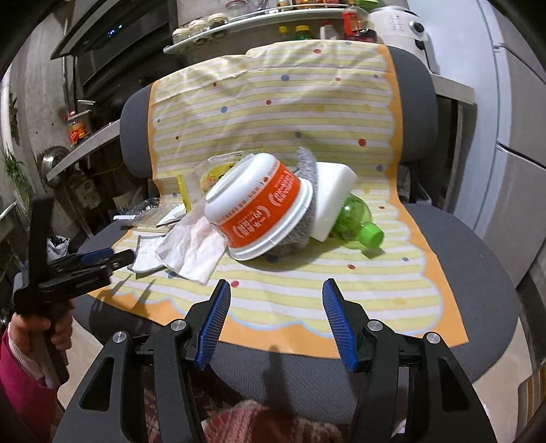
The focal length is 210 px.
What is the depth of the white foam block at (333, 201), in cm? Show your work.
Physical size ≈ 8.6 cm
Edges: (331, 229), (337, 163)
Size in the image = √((337 - 331)² + (229 - 163)²) = 66 px
Distance = focal length · physical size / size in the image = 210 · 8.6 / 66 = 27.4 cm
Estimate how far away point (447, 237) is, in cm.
25.1
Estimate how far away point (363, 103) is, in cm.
31.9
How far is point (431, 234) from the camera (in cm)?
26.7
